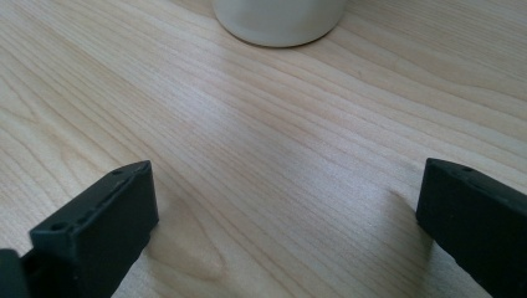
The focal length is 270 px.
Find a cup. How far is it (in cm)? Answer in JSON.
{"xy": [274, 22], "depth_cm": 12.3}
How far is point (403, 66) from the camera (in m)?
0.130
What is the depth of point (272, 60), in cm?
13.2
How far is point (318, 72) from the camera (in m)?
0.128
